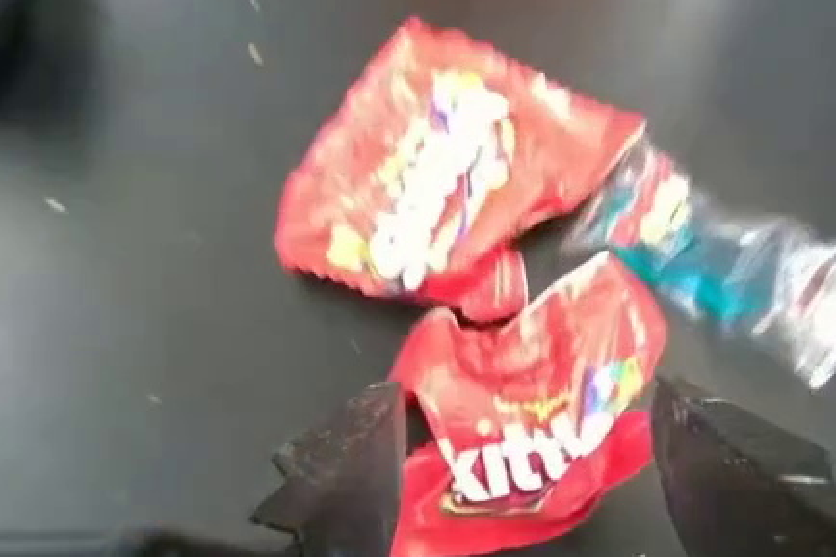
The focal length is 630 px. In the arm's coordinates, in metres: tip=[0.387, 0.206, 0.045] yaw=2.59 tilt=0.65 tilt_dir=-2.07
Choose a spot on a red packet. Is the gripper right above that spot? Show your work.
Red packet: at (519, 438)
Where the gripper would land: (520, 429)
Gap right in the image ~ 0.000 m
Gap up in the image ~ -0.002 m
Image right, in the arm's axes = (cos(yaw), sin(yaw)) = (cos(2.59), sin(2.59)) = (-0.852, 0.524)
Image up, in the arm's axes = (-sin(yaw), cos(yaw)) = (-0.524, -0.852)
Move = gap right * image right + gap up * image up = 0.000 * (-0.852, 0.524) + (-0.002) * (-0.524, -0.852) = (0.001, 0.002) m
Goal = tip + move = (0.387, 0.206) + (0.001, 0.002) = (0.388, 0.208) m
Distance to move = sqrt(0.001**2 + 0.002**2) = 0.002 m
Lined up (within 0.02 m)? 0.002 < 0.02, so yes
